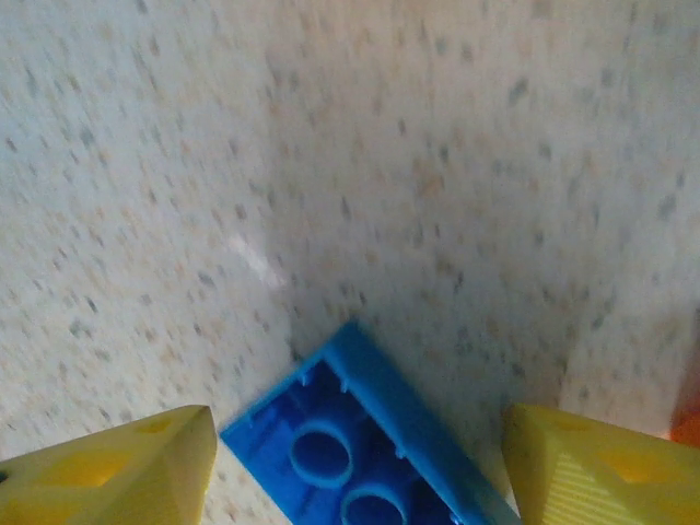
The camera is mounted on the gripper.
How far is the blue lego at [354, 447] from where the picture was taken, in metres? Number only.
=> 0.084
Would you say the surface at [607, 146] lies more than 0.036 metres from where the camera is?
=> Yes.
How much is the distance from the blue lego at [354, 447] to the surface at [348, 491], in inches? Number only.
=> 0.4
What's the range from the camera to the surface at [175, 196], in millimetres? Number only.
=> 105
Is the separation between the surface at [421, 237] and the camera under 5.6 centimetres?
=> No.
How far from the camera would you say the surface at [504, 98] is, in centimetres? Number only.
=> 8.2
